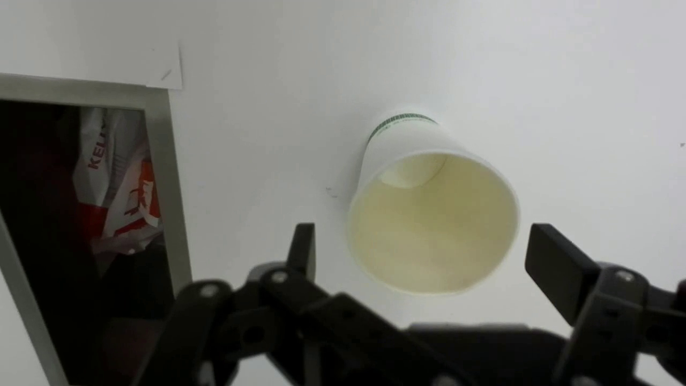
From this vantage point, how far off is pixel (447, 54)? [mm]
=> 252 millimeters
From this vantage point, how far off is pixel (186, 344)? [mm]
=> 87 millimeters
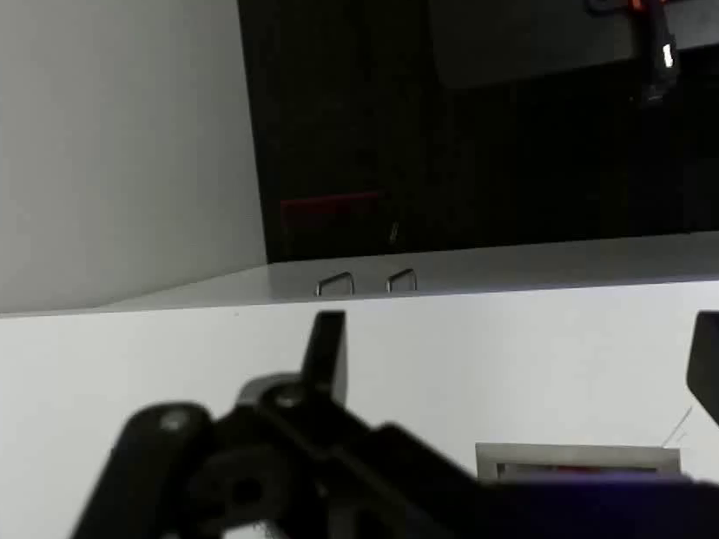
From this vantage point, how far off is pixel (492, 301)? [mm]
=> 525 millimeters
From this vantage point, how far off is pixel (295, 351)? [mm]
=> 589 millimeters
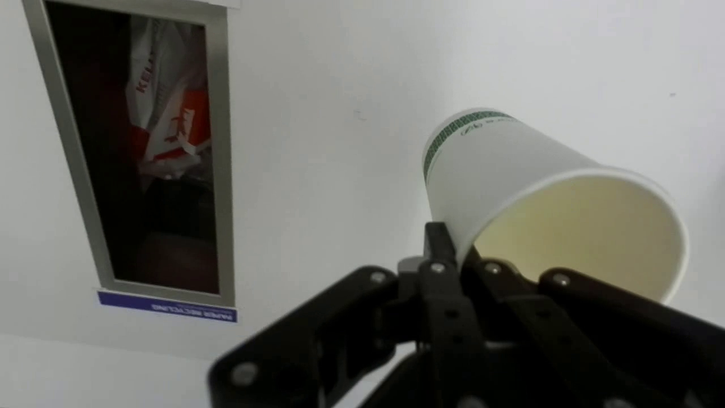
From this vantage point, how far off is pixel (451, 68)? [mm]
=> 335 millimeters
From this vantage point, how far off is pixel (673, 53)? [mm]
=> 320 millimeters
